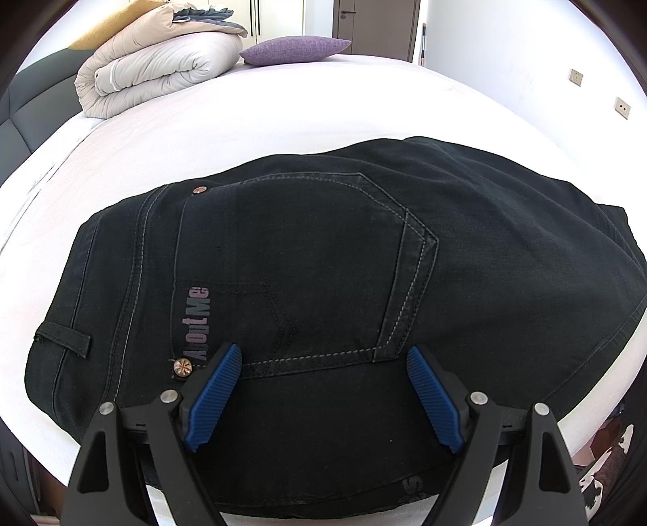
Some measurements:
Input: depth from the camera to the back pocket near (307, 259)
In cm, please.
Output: 11.7 cm.
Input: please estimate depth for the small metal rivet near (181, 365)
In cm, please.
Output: 9.8 cm.
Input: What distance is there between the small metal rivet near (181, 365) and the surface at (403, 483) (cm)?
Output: 10.9 cm.
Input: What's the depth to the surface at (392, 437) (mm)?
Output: 85 mm.
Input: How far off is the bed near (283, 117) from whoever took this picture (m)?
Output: 0.289 m.
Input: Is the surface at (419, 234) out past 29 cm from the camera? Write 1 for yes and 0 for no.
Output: 0
